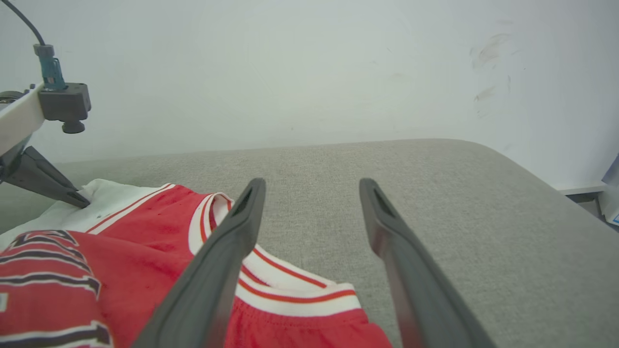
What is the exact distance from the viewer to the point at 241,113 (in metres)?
0.517

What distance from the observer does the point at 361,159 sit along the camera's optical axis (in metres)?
0.336

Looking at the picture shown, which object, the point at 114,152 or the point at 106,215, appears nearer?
the point at 106,215

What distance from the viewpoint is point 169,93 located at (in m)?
0.488

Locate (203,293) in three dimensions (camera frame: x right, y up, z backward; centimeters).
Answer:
(-2.8, -3.2, -6.2)

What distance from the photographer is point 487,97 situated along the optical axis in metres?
0.531

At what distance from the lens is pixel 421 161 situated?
324 millimetres

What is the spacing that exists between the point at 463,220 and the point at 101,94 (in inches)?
26.44

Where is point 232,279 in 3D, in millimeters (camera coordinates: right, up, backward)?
(-24, -34, -73)

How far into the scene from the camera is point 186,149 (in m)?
0.552

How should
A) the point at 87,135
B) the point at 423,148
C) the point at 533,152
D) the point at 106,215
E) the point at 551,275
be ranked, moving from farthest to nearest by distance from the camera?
the point at 533,152 > the point at 87,135 > the point at 423,148 > the point at 106,215 > the point at 551,275

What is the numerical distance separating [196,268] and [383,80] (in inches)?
20.44

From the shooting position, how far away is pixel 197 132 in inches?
20.98

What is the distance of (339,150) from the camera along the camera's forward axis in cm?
37.3

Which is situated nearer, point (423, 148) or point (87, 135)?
point (423, 148)

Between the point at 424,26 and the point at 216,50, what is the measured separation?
405 millimetres

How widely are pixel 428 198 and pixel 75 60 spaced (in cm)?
67.1

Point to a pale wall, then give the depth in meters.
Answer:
[290,72], 0.480 meters
